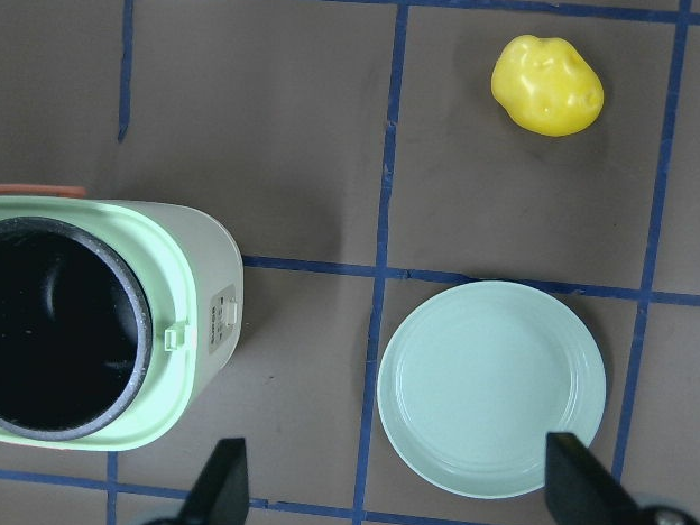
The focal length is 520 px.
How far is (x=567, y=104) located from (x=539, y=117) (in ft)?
0.074

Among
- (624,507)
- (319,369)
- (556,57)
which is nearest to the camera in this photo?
(624,507)

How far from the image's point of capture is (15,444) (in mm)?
525

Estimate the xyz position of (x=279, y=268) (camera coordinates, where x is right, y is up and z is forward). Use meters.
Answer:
(-0.065, -0.006, 0.484)

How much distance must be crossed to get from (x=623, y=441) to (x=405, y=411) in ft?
0.678

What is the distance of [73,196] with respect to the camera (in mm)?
339

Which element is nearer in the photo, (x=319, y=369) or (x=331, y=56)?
(x=331, y=56)

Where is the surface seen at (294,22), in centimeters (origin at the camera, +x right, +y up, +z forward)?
(-4.9, 21.1, 45.5)

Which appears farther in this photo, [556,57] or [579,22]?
[579,22]

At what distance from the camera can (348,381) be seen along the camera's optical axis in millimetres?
494

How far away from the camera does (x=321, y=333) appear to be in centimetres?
48.9

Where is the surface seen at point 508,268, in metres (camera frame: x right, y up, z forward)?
(0.144, -0.006, 0.469)

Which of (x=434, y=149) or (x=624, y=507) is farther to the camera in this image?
(x=434, y=149)

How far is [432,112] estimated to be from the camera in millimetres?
457

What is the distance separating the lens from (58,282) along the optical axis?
1.397 feet

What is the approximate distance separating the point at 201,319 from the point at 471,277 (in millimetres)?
249

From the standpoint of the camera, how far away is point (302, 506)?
1.682 ft

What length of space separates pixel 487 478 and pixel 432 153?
30.5 centimetres

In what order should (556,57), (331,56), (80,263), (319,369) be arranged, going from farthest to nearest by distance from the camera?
(319,369)
(331,56)
(80,263)
(556,57)

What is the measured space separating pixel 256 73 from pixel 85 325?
0.864ft

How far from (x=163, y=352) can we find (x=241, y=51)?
0.914ft

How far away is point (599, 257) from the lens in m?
0.462

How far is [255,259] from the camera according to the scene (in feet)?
1.589
